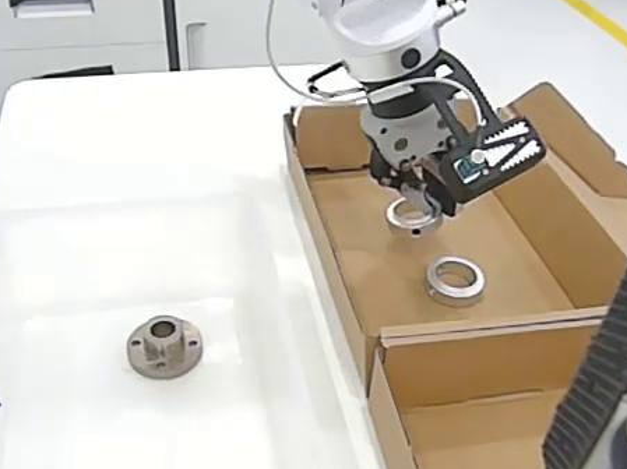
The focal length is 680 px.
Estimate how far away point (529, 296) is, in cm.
57.8
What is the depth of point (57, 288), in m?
0.558
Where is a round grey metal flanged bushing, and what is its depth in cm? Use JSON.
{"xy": [161, 349], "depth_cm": 48.7}
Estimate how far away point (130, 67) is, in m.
1.170
